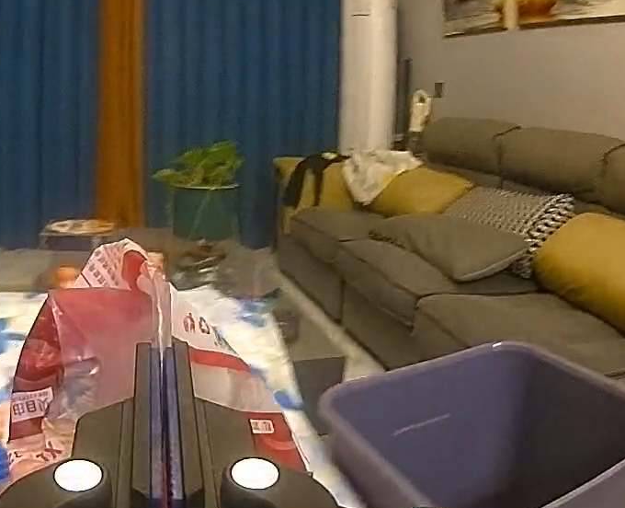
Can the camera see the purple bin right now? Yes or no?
Yes
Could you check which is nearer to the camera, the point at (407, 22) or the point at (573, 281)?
The point at (573, 281)
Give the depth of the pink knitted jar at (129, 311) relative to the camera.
Not in frame
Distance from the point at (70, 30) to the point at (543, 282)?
Roughly 285 cm
